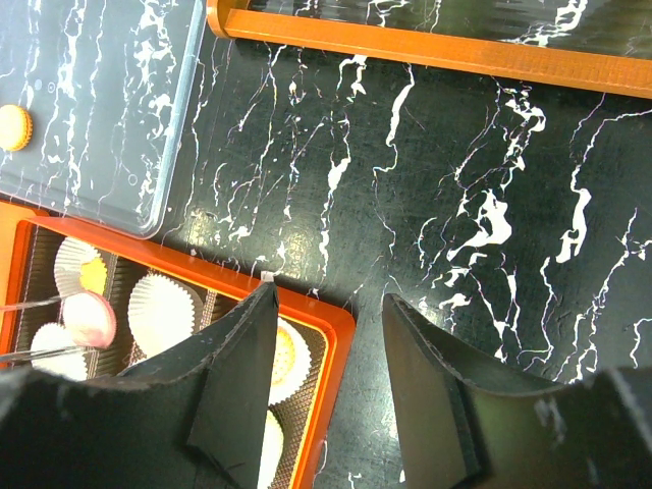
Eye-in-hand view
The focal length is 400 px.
Which way should the wrist camera pan, right or left, to bring the white paper liner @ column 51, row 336 to the middle of the image?
Answer: left
In the camera's view, shifting the gripper which way, left or right, would narrow the sideways gap to the white paper liner?
Answer: left
If a tag for the gripper must sit beside it facing the pink cookie, should it go on the gripper's left or right side?
Answer: left
